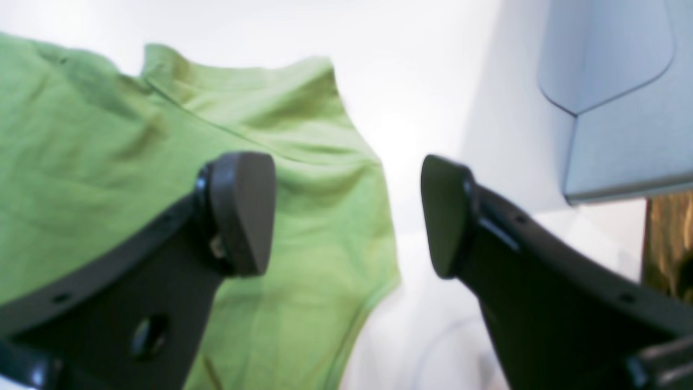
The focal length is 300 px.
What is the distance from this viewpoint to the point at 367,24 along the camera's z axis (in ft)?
0.87

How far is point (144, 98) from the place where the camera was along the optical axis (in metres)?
0.20

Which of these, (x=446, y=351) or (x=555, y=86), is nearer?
(x=446, y=351)

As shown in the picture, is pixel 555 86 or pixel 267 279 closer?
pixel 267 279

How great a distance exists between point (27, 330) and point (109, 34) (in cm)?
23.7

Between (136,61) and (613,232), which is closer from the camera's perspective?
(136,61)

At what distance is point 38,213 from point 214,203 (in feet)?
0.58

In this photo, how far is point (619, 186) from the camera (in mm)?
256

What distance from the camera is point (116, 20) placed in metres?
0.20

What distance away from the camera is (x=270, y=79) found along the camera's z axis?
0.23m

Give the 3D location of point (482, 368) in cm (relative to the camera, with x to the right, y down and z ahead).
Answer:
(11.1, 14.2, 24.2)

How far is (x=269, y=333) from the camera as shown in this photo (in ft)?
0.64

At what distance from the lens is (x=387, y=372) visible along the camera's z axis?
0.22m

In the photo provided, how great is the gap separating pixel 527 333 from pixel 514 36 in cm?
35.6

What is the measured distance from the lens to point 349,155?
0.780 ft

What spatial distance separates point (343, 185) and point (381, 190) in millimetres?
33

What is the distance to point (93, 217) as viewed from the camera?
17.9 centimetres

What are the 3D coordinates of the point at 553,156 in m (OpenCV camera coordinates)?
(0.213, -0.041, 0.306)

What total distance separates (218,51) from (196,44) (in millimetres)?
15

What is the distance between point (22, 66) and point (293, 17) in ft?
0.60

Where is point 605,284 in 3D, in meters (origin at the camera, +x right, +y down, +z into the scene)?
(0.045, 0.016, 0.052)
